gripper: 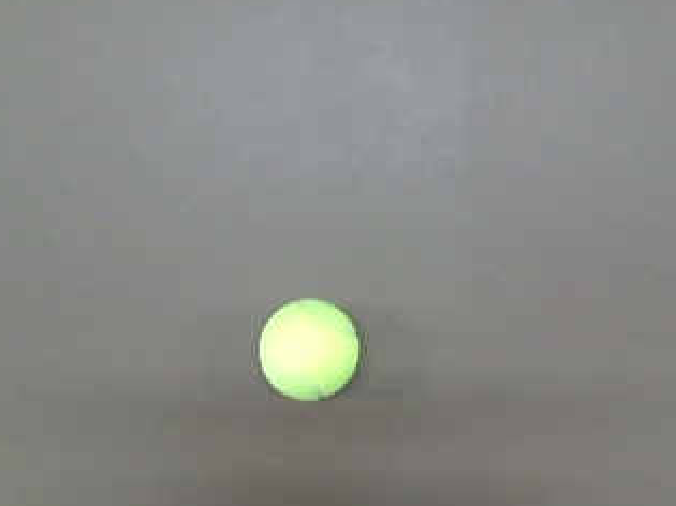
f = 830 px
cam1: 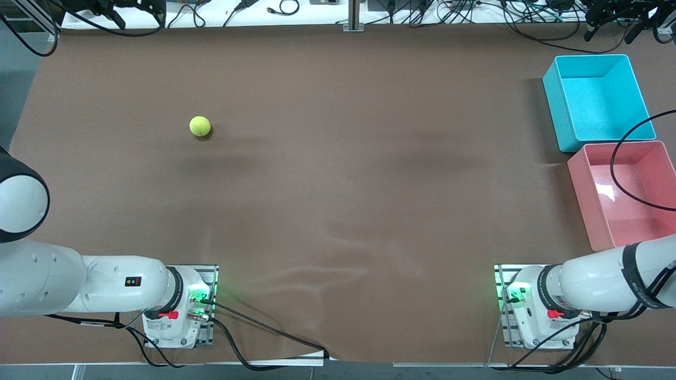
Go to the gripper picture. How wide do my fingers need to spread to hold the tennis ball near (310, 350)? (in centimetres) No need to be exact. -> 7
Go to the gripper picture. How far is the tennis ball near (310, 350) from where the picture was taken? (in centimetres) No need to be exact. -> 54
